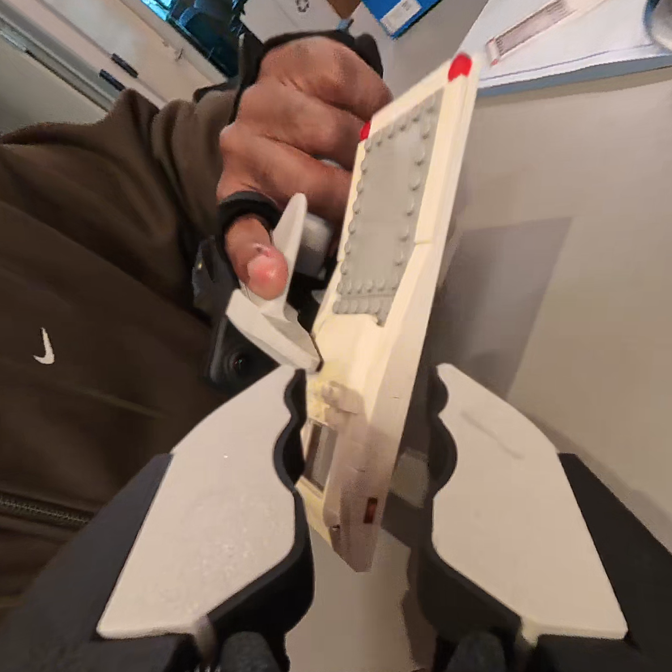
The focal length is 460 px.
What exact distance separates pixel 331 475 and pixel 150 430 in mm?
206

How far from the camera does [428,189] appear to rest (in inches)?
5.73

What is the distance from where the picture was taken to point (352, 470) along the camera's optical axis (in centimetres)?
13.6

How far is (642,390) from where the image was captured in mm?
147

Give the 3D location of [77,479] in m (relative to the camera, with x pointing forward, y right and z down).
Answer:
(0.266, -0.147, 0.086)

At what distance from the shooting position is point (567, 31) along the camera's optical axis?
0.886ft

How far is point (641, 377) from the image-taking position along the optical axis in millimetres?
149

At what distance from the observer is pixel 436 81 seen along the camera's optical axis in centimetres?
15.7

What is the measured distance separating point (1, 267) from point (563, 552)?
35.2 cm

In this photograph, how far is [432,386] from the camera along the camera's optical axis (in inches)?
4.77

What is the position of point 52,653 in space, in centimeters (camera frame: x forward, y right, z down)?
(5.7, -3.6, 4.2)

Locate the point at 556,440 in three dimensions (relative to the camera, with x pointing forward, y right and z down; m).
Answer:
(0.161, 0.083, 0.040)

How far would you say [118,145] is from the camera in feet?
1.306

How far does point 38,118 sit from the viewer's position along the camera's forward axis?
288.9cm
